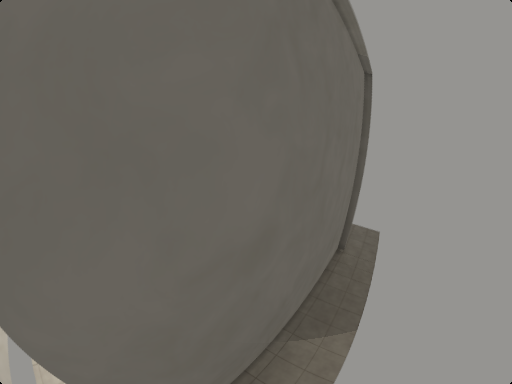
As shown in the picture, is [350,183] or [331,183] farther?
[350,183]

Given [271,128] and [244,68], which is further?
[271,128]

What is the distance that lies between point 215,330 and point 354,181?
270.1 cm

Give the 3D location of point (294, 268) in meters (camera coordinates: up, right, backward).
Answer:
(-0.511, 0.257, -1.196)

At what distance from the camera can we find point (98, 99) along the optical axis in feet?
0.671

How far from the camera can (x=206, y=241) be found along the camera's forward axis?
1.595ft

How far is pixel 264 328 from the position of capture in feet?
3.617

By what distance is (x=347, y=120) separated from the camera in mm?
1499

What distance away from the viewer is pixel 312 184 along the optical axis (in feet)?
3.433

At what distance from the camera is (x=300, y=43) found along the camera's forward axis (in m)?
0.615

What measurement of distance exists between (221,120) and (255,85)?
0.541ft

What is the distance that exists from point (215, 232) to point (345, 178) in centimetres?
180.1

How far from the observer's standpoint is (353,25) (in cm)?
105.8

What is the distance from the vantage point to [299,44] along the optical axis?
61.1cm

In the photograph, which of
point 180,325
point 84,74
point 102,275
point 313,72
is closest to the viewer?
point 84,74

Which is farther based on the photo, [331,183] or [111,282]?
[331,183]

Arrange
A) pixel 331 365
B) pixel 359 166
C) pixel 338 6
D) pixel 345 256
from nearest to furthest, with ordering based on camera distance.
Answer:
pixel 338 6, pixel 331 365, pixel 359 166, pixel 345 256

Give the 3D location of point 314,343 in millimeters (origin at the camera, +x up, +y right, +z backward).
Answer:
(-1446, 558, -1372)

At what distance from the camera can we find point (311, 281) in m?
1.897

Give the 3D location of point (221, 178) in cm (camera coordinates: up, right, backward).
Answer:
(3.4, -8.7, -47.8)

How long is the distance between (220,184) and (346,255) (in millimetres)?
2989

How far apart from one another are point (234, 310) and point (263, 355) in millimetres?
1116

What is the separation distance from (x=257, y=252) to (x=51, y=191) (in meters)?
0.679
